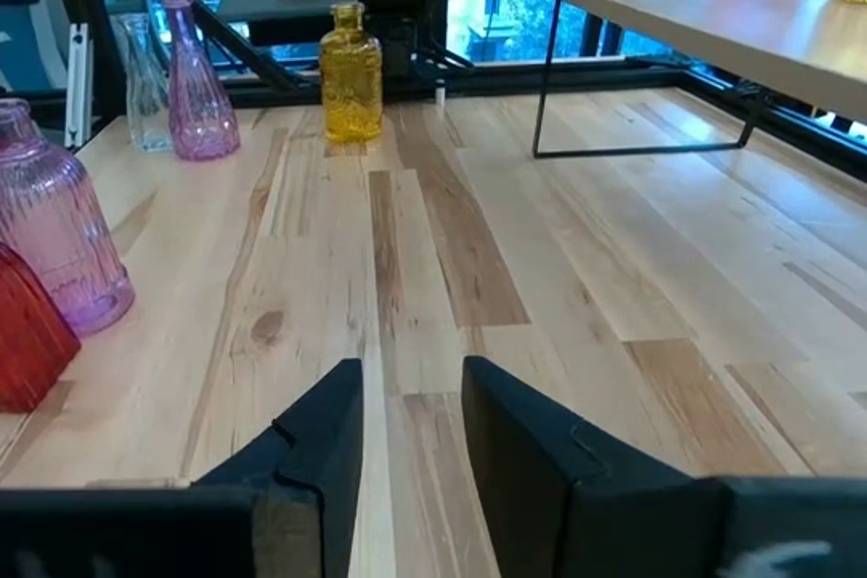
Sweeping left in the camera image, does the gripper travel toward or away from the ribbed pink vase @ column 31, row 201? Toward
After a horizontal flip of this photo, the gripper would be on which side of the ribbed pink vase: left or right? Left
